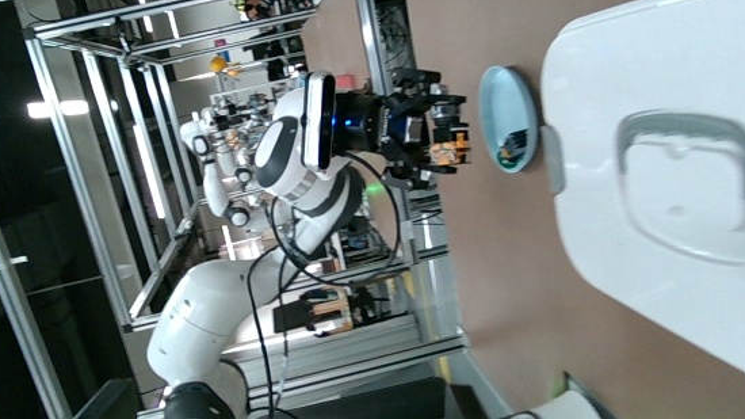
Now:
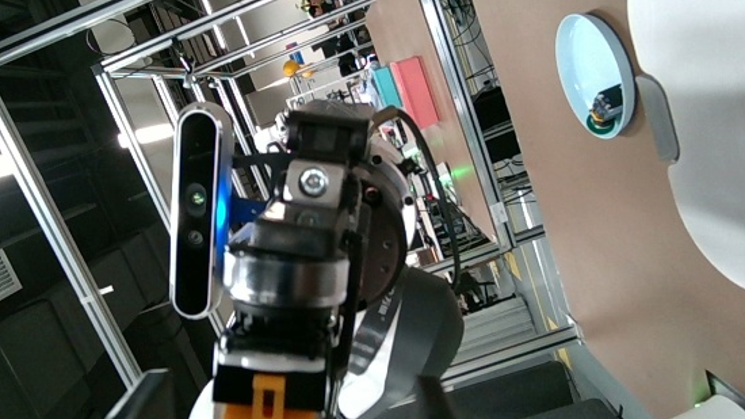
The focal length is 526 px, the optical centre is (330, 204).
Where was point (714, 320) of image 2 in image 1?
[575, 329]
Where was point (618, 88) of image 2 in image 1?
[524, 133]
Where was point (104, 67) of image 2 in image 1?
[37, 33]
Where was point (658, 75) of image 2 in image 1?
[558, 126]
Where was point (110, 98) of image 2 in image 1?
[38, 65]
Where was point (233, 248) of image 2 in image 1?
moved
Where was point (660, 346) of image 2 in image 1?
[531, 352]
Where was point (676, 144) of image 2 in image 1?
[564, 181]
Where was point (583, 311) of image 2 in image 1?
[471, 321]
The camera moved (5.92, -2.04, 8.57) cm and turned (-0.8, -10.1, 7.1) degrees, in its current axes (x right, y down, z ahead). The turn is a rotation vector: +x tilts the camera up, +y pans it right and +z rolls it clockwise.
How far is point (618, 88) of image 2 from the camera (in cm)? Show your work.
In image 1: (524, 133)
Lens distortion: small
With the camera's turn undone = (524, 133) rotated by (0.8, 10.1, -7.1) degrees = (626, 88)
Disparity in x = 626 - 618 = 8 px, too small to triangulate
Depth: about 67.5 cm
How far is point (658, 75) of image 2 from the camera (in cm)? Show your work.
In image 1: (558, 126)
Lens distortion: small
With the camera's turn undone = (558, 126) rotated by (0.8, 10.1, -7.1) degrees = (666, 74)
Disparity in x = 666 - 658 = 8 px, too small to triangulate
Depth: about 33.4 cm
